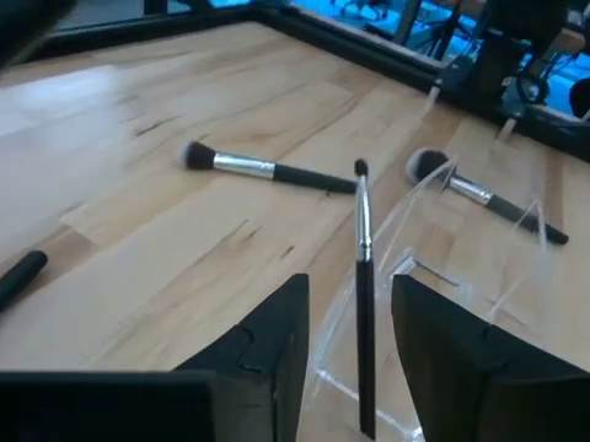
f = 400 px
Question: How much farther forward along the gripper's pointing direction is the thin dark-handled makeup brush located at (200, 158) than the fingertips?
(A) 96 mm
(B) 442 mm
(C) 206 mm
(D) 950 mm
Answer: C

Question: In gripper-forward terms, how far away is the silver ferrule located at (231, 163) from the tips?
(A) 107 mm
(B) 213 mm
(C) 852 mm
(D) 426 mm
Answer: B

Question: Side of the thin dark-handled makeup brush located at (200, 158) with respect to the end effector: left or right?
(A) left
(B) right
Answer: A

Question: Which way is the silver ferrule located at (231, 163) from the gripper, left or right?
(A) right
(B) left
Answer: B

